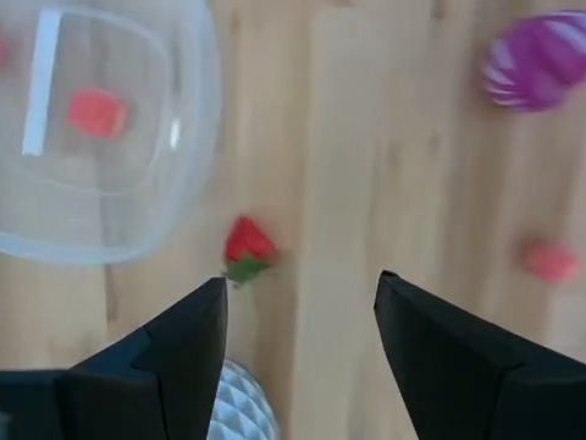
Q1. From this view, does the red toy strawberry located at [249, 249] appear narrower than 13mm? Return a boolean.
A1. false

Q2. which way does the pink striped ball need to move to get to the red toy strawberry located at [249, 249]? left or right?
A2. left

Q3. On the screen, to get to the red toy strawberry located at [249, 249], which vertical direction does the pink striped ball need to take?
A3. down

